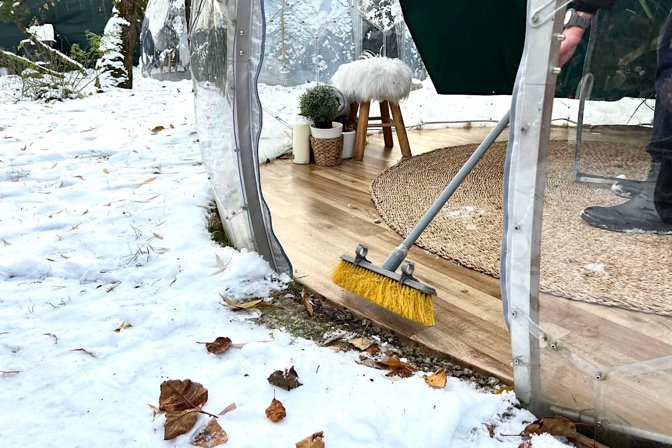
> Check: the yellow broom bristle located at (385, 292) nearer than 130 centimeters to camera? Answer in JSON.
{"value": false}
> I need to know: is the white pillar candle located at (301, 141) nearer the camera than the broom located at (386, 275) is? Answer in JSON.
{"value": false}
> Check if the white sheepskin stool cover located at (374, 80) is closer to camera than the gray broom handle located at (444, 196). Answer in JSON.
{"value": false}
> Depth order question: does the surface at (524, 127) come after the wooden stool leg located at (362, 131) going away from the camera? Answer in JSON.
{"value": false}
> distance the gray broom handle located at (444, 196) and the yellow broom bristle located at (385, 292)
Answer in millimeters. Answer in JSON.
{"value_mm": 334}
